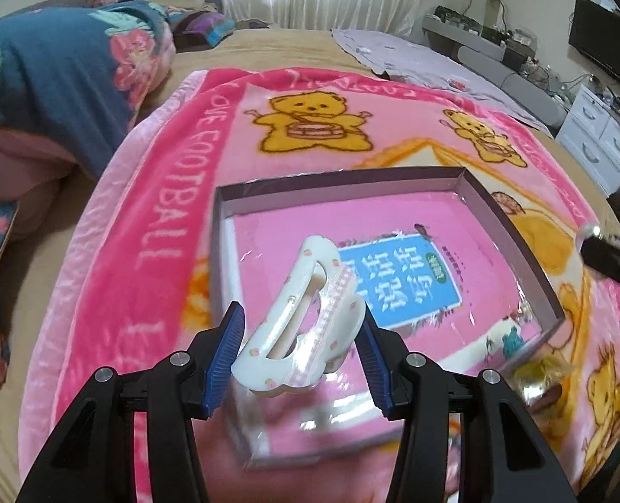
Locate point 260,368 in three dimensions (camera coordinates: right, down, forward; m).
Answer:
(-0.017, 0.042, 0.088)

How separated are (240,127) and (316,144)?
4.75 inches

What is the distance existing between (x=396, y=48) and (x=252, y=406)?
1423mm

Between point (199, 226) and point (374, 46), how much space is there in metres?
1.136

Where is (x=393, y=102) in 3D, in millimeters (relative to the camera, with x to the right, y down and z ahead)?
(177, -304, 469)

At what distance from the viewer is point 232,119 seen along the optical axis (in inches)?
14.67

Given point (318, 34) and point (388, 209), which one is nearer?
point (388, 209)

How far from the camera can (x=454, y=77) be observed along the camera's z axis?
2.320 feet

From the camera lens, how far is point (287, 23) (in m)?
1.742

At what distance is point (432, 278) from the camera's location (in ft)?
0.747

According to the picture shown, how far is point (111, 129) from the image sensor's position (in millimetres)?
244

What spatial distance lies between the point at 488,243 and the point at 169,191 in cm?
37.9

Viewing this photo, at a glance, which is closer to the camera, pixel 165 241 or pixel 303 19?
pixel 165 241

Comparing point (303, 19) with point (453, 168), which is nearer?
point (453, 168)

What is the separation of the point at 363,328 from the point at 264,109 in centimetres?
41.4

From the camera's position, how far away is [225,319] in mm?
100

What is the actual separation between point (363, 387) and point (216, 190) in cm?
20.5

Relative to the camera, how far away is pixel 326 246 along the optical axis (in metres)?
0.125

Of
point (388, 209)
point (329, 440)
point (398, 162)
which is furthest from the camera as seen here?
point (398, 162)

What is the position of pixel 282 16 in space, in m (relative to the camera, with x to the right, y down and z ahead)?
(-0.213, -2.104, 1.680)

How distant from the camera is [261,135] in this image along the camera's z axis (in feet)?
1.144

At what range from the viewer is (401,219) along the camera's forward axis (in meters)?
0.272

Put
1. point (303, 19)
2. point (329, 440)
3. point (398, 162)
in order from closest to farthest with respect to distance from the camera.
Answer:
point (329, 440)
point (398, 162)
point (303, 19)
